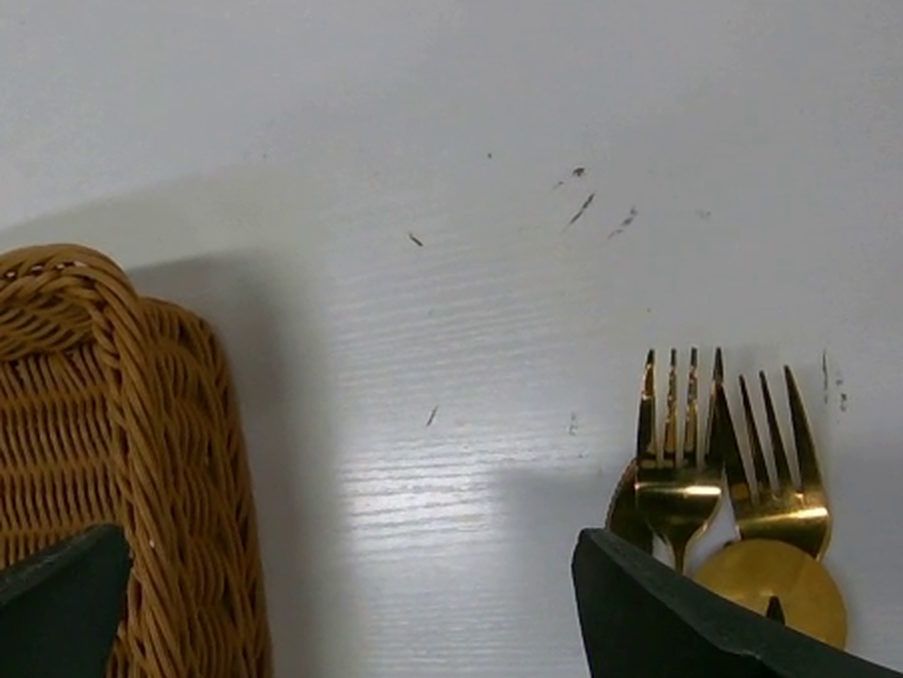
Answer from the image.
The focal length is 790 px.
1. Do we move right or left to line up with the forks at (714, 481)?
right
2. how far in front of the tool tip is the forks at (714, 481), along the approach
55 millimetres
